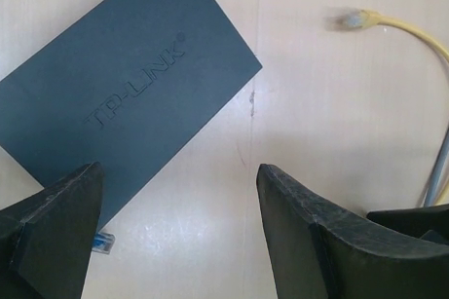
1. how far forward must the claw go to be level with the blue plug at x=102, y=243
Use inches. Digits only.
0.6
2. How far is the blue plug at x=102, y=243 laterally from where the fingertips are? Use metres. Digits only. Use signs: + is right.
-0.053
